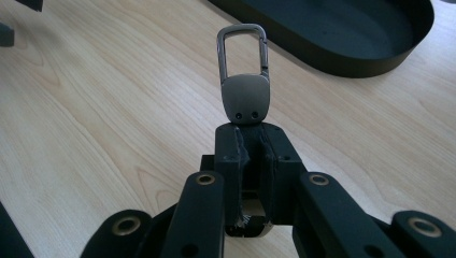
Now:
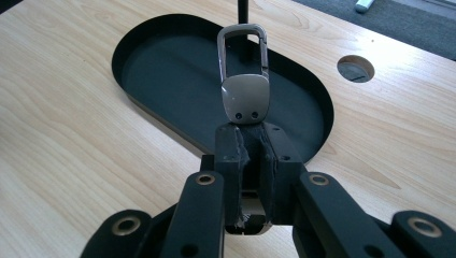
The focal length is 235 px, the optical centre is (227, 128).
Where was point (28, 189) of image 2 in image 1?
[105, 62]
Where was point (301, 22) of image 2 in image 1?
out of view
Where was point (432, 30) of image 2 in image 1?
out of view
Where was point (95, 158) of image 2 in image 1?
[170, 43]
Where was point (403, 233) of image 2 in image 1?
on the gripper
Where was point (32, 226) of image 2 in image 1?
[110, 92]
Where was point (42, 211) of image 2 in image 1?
[118, 81]
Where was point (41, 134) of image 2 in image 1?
[117, 19]
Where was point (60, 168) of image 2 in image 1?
[136, 48]
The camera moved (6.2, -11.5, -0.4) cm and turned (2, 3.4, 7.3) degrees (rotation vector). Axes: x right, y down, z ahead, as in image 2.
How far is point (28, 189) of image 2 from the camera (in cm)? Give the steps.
Match in image 1: (105, 62)
Lens distortion: small
Without the rotation = (105, 62) rotated by (-2, -3.4, -7.3) degrees = (81, 86)
Parallax in y = 86 - 189 = -103 px
Pixels from centre = 86 - 128 = -42 px
Depth = (focal length × move down - pixels from centre × move ahead) / parallax = (235 × (-11.5) - (-42) × (-0.4)) / (-103) = (-2702.5 - 16.8) / (-103) = -2719.3 / (-103) = 26.4 cm
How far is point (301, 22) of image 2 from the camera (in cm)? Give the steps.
Match in image 1: out of view, so can't triangulate
Depth ≈ 36.7 cm
